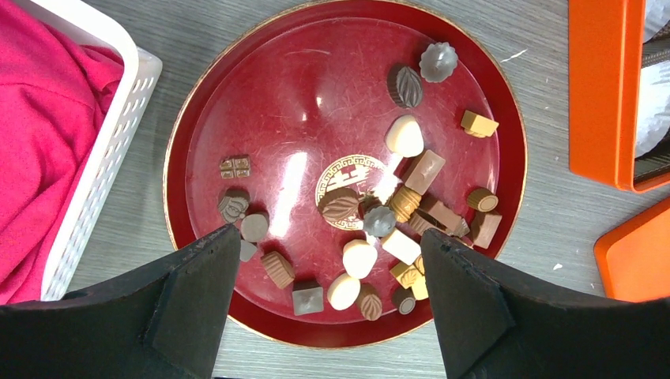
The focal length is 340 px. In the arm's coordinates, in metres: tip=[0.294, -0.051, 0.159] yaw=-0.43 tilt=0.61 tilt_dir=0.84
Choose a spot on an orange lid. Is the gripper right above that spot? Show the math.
Orange lid: at (631, 250)
Where the gripper would land: (296, 164)
Error right in the picture ~ 0.381 m
Error up in the picture ~ -0.117 m
Picture right, in the arm's axes = (cos(yaw), sin(yaw)) = (cos(-0.43), sin(-0.43)) = (0.909, -0.417)
Picture up, in the arm's axes = (-sin(yaw), cos(yaw)) = (0.417, 0.909)
Move = error right * picture right + error up * picture up = 0.381 * (0.909, -0.417) + (-0.117) * (0.417, 0.909) = (0.298, -0.265) m
Target = tip + move = (0.294, -0.051) + (0.298, -0.265) = (0.592, -0.316) m
Distance to move = sqrt(0.298**2 + (-0.265)**2) = 0.399 m
Lined up (within 0.02 m)? 0.399 >= 0.02, so no
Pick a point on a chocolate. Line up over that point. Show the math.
Chocolate: at (427, 165)
Where the gripper would land: (296, 164)
Error right in the picture ~ 0.107 m
Error up in the picture ~ -0.001 m
Picture right, in the arm's axes = (cos(yaw), sin(yaw)) = (cos(-0.43), sin(-0.43)) = (0.909, -0.417)
Picture up, in the arm's axes = (-sin(yaw), cos(yaw)) = (0.417, 0.909)
Move = error right * picture right + error up * picture up = 0.107 * (0.909, -0.417) + (-0.001) * (0.417, 0.909) = (0.097, -0.046) m
Target = tip + move = (0.294, -0.051) + (0.097, -0.046) = (0.391, -0.097) m
Distance to move = sqrt(0.097**2 + (-0.046)**2) = 0.107 m
Lined up already (within 0.02 m)? 0.107 >= 0.02, so no
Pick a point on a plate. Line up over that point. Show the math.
Plate: at (289, 104)
Where the gripper would land: (296, 164)
Error right in the picture ~ -0.005 m
Error up in the picture ~ 0.048 m
Picture right, in the arm's axes = (cos(yaw), sin(yaw)) = (cos(-0.43), sin(-0.43)) = (0.909, -0.417)
Picture up, in the arm's axes = (-sin(yaw), cos(yaw)) = (0.417, 0.909)
Move = error right * picture right + error up * picture up = -0.005 * (0.909, -0.417) + 0.048 * (0.417, 0.909) = (0.015, 0.046) m
Target = tip + move = (0.294, -0.051) + (0.015, 0.046) = (0.309, -0.005) m
Distance to move = sqrt(0.015**2 + 0.046**2) = 0.048 m
Lined up already (within 0.02 m)? 0.048 >= 0.02, so no
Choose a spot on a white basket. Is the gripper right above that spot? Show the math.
White basket: at (92, 29)
Where the gripper would land: (296, 164)
Error right in the picture ~ -0.103 m
Error up in the picture ~ 0.088 m
Picture right, in the arm's axes = (cos(yaw), sin(yaw)) = (cos(-0.43), sin(-0.43)) = (0.909, -0.417)
Picture up, in the arm's axes = (-sin(yaw), cos(yaw)) = (0.417, 0.909)
Move = error right * picture right + error up * picture up = -0.103 * (0.909, -0.417) + 0.088 * (0.417, 0.909) = (-0.057, 0.123) m
Target = tip + move = (0.294, -0.051) + (-0.057, 0.123) = (0.237, 0.072) m
Distance to move = sqrt((-0.057)**2 + 0.123**2) = 0.136 m
Lined up (within 0.02 m)? 0.136 >= 0.02, so no
